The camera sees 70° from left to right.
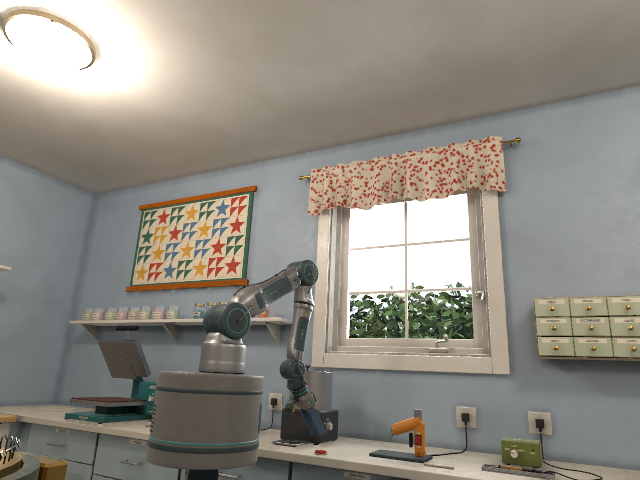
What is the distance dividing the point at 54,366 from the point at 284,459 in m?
2.315

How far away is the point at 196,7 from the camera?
1712 mm

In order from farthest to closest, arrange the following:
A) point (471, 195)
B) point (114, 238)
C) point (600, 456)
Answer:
point (114, 238), point (471, 195), point (600, 456)

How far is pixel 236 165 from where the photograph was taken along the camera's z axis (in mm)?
3017

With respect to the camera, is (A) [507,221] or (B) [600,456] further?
(A) [507,221]

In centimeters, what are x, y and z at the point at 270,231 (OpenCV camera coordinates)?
(-29.8, -5.1, 275.7)

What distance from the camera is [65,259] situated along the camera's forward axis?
3.374 metres

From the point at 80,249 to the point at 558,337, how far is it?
325.6 cm

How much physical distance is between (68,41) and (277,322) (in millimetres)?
1585

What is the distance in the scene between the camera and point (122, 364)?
258.9 cm

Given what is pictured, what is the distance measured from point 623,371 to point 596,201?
27.93 inches

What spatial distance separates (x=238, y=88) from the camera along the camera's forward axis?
2.192m

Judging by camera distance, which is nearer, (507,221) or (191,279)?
(507,221)

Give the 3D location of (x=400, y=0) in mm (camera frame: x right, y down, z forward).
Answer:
(288, -856, 1636)

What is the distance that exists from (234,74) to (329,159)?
0.807 meters

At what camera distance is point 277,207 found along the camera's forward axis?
2782 millimetres

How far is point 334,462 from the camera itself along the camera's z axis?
1617 mm

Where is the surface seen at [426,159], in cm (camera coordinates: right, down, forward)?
(54.7, -41.4, 235.2)

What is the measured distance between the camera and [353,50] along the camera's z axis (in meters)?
1.899

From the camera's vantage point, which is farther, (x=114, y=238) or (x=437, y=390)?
(x=114, y=238)

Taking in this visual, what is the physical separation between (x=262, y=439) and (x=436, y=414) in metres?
0.781

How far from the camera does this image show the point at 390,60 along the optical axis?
6.393ft

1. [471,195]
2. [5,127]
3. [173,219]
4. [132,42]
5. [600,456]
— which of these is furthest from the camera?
[173,219]
